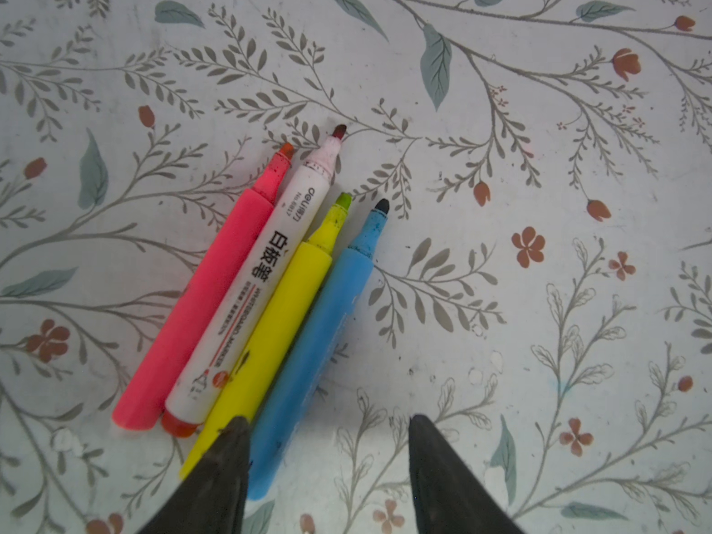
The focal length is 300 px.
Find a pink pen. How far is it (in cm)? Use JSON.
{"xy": [138, 410], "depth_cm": 10.9}
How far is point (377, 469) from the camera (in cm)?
12.6
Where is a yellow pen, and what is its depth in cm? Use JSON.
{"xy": [262, 355], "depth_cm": 11.5}
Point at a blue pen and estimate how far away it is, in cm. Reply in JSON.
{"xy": [290, 399], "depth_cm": 11.5}
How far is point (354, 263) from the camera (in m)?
0.121
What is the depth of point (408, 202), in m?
0.139
